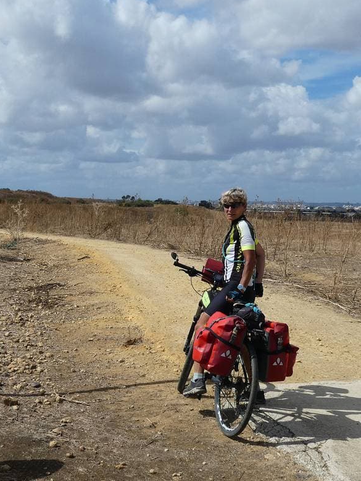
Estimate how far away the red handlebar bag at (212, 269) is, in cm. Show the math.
Opposite edges: (211, 258), (211, 283)
Actual size ≈ 23.8 cm
Size in the image = 283 − 258 = 25 px
Focal length ≈ 610 px
Depth = focal length × actual size ÷ size in the image = 610 × 23.8 ÷ 25 = 580.7 cm
